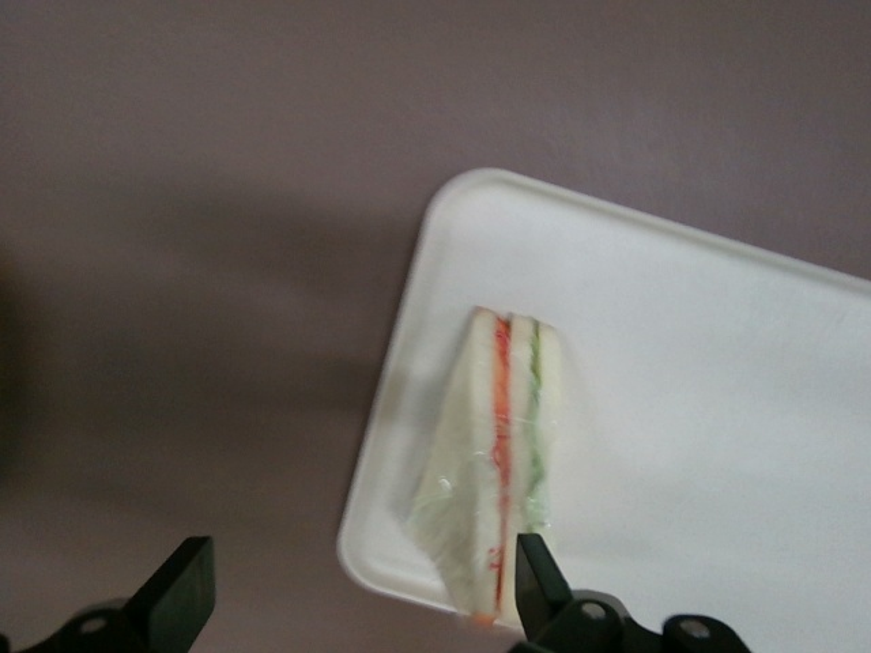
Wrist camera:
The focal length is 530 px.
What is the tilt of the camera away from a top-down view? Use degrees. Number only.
14
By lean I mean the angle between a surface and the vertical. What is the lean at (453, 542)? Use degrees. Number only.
28
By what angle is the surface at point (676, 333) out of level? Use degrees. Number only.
0
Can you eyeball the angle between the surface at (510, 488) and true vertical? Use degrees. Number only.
53
